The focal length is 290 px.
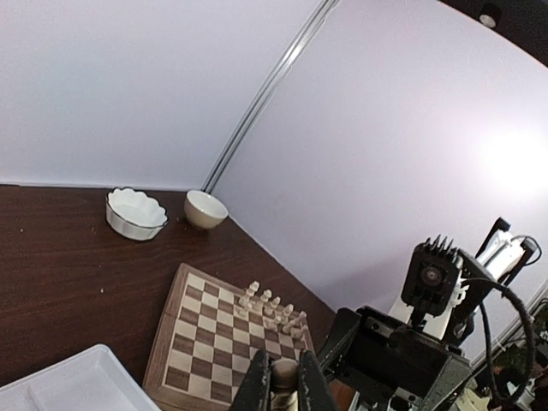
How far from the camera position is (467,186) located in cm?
64.5

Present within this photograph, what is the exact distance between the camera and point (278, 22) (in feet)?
2.38

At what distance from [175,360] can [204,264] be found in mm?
284

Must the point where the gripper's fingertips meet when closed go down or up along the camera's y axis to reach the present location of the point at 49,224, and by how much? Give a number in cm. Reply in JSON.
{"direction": "up", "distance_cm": 3.5}

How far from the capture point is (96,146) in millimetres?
543

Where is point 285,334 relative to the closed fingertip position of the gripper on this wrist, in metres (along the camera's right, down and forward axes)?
(0.005, 0.172, 0.417)

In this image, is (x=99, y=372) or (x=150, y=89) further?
(x=150, y=89)

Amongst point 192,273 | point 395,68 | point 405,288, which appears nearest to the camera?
point 405,288

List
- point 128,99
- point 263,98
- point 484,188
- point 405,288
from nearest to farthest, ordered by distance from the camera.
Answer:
point 405,288, point 128,99, point 484,188, point 263,98

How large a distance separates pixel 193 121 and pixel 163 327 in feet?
1.88

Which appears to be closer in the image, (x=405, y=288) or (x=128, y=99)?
(x=405, y=288)

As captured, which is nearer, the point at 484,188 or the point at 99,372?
the point at 99,372

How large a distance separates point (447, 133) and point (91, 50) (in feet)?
2.78

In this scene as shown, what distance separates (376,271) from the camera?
0.76 meters

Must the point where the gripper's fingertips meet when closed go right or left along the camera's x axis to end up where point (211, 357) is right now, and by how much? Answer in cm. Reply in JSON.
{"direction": "left", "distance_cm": 10.2}

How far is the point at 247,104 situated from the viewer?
2.882 feet

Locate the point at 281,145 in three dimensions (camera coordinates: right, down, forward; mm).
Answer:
(-3, -212, 878)

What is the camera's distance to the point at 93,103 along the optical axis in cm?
47.6

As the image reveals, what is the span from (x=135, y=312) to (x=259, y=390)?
39.5cm

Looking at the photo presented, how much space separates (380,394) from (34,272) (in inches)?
17.94

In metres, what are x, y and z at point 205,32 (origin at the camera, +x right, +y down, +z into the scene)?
(-0.184, -0.434, 0.576)

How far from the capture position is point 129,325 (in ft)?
1.16

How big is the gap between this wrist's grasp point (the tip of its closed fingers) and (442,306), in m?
0.14

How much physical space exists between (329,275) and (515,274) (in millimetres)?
517

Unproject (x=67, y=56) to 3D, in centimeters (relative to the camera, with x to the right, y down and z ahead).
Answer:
(-39.3, -28.9, 36.9)

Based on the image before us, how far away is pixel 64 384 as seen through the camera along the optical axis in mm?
216

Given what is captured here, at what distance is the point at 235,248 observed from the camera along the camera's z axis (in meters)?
0.74
